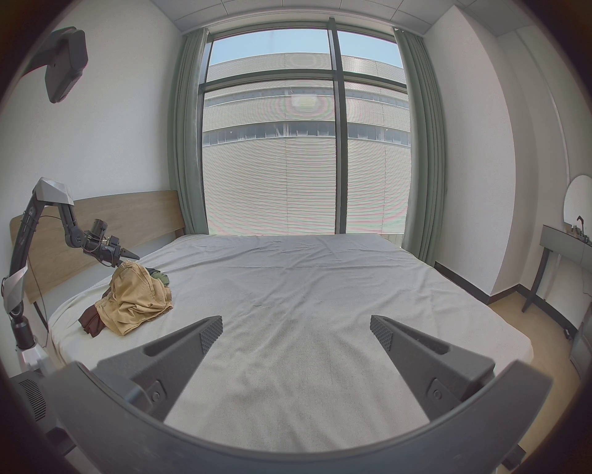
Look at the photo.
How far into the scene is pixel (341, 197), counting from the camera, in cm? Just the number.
142.1
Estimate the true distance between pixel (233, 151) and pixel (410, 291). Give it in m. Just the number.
1.764
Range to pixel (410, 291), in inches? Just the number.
21.7
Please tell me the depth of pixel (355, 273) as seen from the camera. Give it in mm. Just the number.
746
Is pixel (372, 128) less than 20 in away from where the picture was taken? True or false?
false
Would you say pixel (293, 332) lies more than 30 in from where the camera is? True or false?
false
